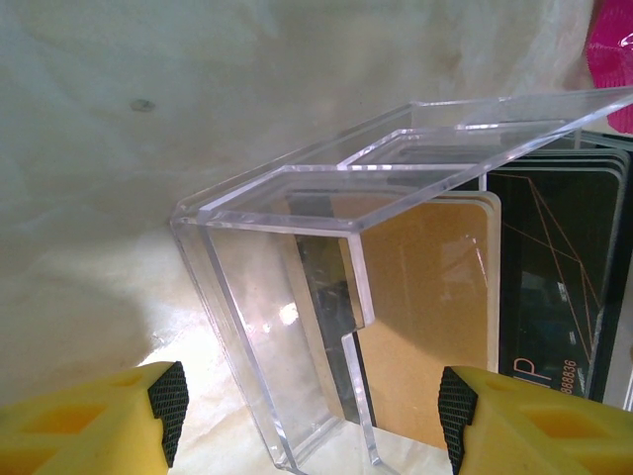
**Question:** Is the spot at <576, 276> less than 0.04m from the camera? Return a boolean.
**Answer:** false

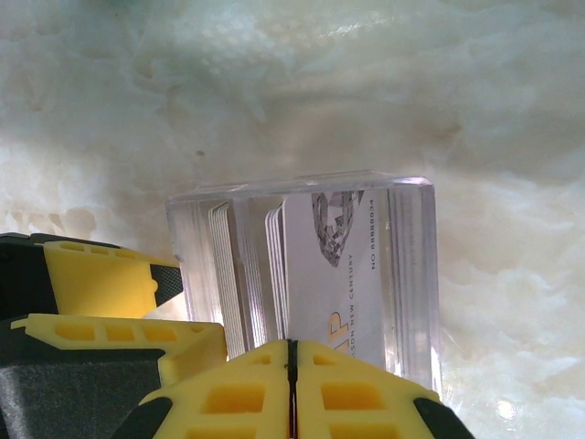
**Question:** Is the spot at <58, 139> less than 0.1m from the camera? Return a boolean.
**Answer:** false

